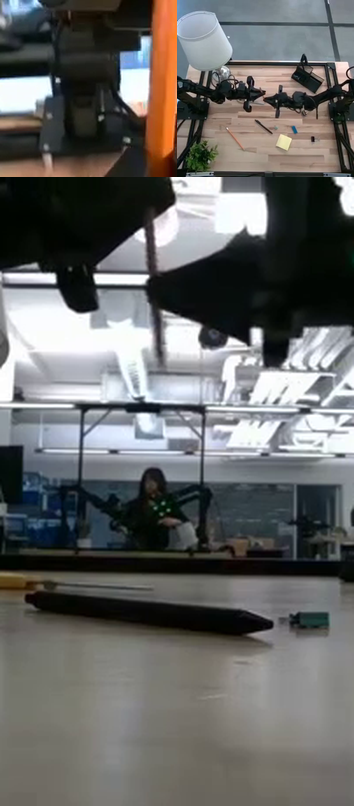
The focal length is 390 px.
Range to the surface at (16, 131)?
Answer:
58.4 centimeters.
The orange shaft @ (164, 84) is how far from the surface at (57, 50)?
Answer:
40.4 centimeters.
Is it the case that the surface at (57, 50) lies farther from the camera than the orange shaft @ (164, 84)?
Answer:
Yes.
